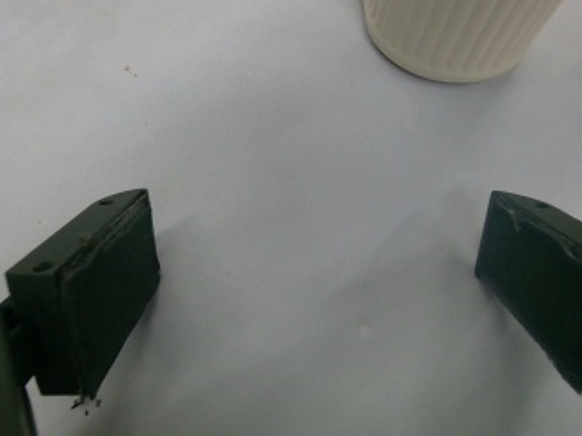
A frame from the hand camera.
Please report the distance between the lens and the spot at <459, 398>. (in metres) 0.090
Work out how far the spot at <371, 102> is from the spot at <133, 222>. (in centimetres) 8.2
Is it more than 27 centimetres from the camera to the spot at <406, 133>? no
